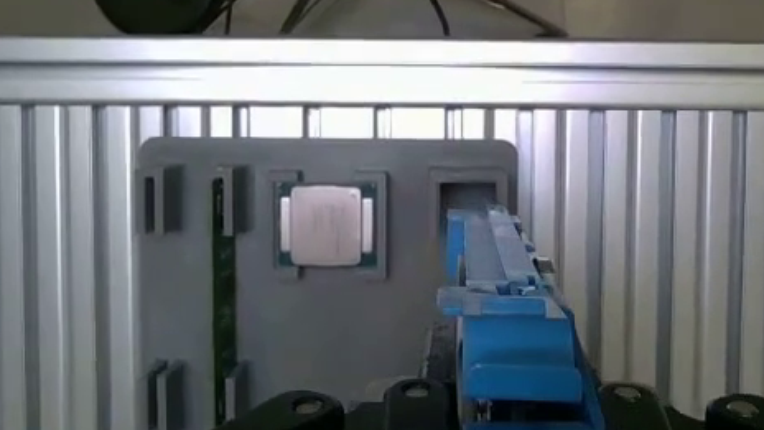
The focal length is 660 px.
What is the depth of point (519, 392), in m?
0.107
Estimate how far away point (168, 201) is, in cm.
34.4
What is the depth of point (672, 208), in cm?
36.5
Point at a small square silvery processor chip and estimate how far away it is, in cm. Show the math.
Location: (323, 211)
Edge pixels: (325, 186), (325, 266)
Span in pixels = 266 - 186 = 80 px
Actual span ~ 4.1 cm
Depth = focal length * actual span / span in pixels = 660 * 4.1 / 80 = 33.8 cm
